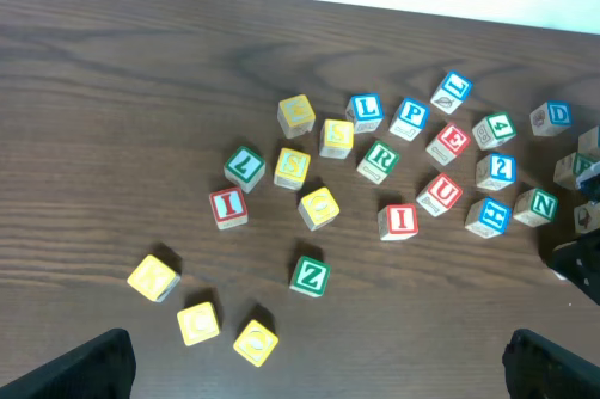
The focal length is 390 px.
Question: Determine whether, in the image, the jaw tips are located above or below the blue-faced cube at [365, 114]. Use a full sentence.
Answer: In the image, the jaw tips are below the blue-faced cube at [365, 114].

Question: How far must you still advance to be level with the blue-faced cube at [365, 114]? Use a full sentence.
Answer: The blue-faced cube at [365, 114] lies ahead of the gripper tips, along the gripper axis, by 34.8 centimetres.

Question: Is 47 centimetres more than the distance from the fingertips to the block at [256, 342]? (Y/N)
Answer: Y

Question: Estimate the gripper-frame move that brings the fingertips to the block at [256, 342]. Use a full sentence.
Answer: In gripper coordinates, the offset from the fingertips to the block at [256, 342] is 5.2 centimetres left, 17.8 centimetres down and 18.6 centimetres forward.

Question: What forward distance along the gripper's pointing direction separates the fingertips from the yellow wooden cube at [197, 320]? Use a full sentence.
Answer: Depth-wise, along the approach, the yellow wooden cube at [197, 320] lies in front of the fingers by 19.1 centimetres.

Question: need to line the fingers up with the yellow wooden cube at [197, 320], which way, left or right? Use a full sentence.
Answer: Relative to my fingers, the yellow wooden cube at [197, 320] is on my left.

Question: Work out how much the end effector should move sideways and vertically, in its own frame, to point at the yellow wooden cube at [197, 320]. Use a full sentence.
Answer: The alignment correction needed for the yellow wooden cube at [197, 320] in gripper coordinates is 10.2 centimetres left and 15.8 centimetres down.

